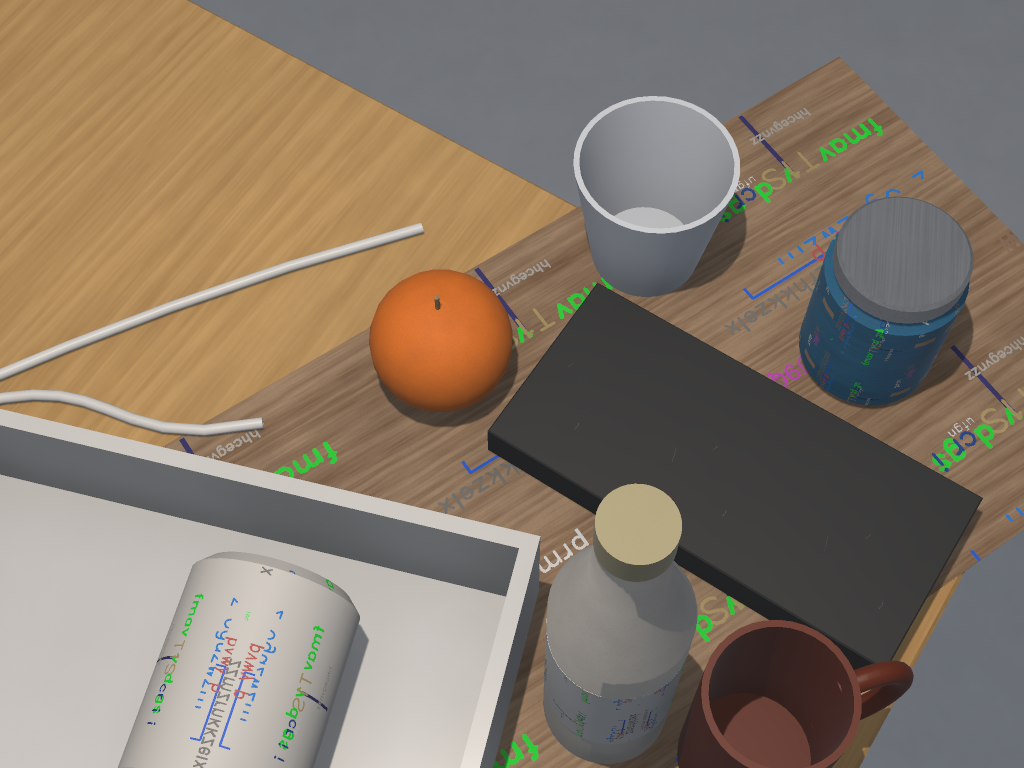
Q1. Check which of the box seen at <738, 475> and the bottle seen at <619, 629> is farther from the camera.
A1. The box

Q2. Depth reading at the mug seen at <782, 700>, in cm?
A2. 70.8 centimeters

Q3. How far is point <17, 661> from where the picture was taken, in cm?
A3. 72.7 centimeters

